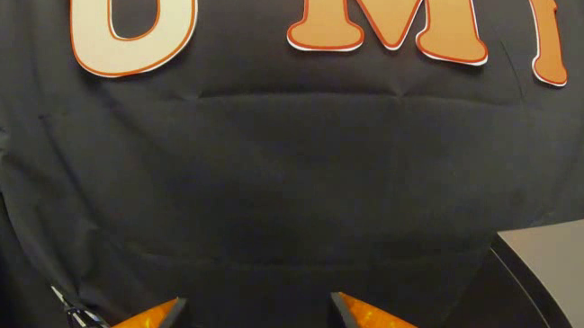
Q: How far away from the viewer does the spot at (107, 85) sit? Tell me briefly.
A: It's roughly 45.1cm from the lens.
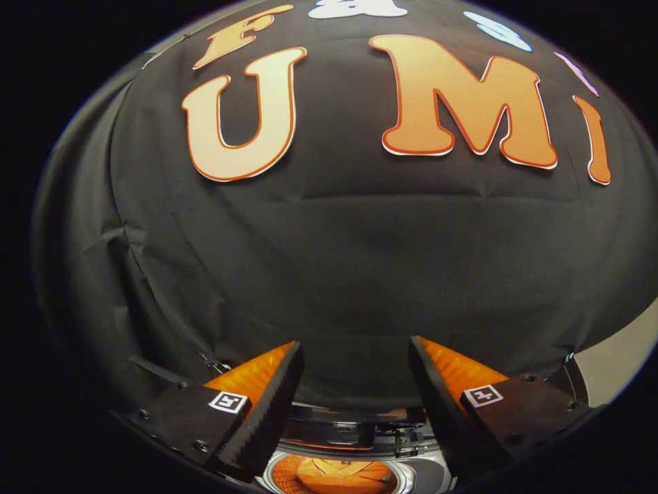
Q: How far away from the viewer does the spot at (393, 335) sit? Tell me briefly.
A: It's roughly 51.6cm from the lens.
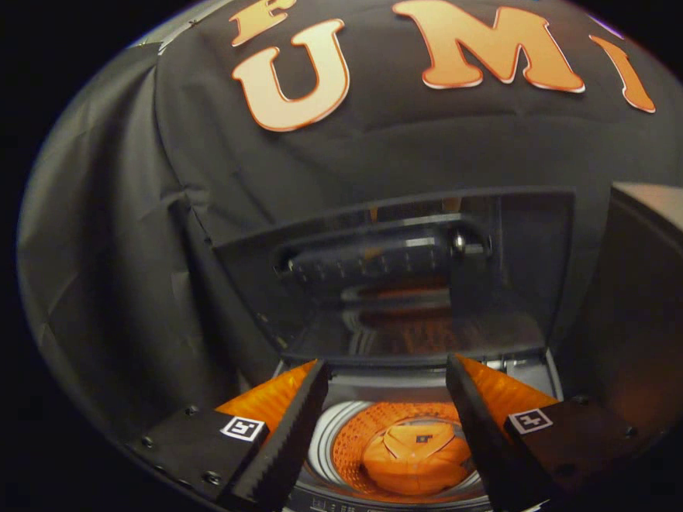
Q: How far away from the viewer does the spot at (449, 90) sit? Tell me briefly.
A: It's roughly 35.4cm from the lens.
